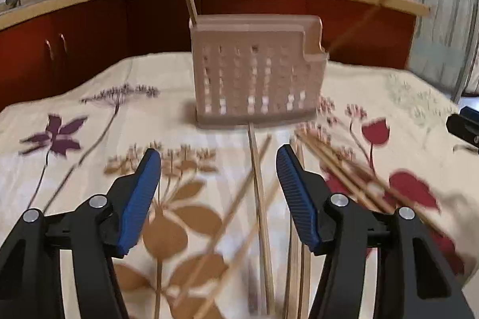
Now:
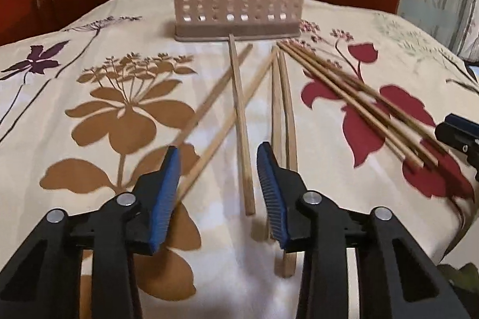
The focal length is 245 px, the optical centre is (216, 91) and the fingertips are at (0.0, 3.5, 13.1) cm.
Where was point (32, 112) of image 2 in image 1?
[61, 203]
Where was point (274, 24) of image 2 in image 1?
[292, 112]
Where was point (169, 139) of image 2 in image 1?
[201, 247]
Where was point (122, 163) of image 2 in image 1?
[159, 269]
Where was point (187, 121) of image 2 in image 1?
[216, 231]
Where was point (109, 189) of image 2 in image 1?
[150, 291]
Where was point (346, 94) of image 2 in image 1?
[357, 189]
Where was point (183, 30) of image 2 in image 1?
[204, 120]
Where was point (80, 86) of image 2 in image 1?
[106, 179]
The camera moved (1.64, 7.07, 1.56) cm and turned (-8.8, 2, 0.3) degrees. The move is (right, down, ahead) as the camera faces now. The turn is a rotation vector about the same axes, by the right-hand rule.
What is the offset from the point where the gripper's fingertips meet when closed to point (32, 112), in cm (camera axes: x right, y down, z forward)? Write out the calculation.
In image 1: (61, 203)
Lens distortion: too large to triangulate
Depth by eye ≈ 20.8 cm
Right of the camera ≈ -19.8 cm
Down from the camera ≈ 2.2 cm
From the fingertips = (right, down, depth) − fingertips = (-19.8, 2.2, 20.8) − (0.0, 3.5, 13.1) = (-19.8, -1.3, 7.7) cm
Between the fingers? no
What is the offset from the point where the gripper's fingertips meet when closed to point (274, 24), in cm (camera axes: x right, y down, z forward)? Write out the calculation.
In image 1: (292, 112)
Lens distortion: too large to triangulate
Depth by eye ≈ 32.5 cm
Right of the camera ≈ 8.0 cm
Down from the camera ≈ -9.4 cm
From the fingertips = (right, down, depth) − fingertips = (8.0, -9.4, 32.5) − (0.0, 3.5, 13.1) = (8.0, -12.9, 19.4) cm
Between the fingers? no
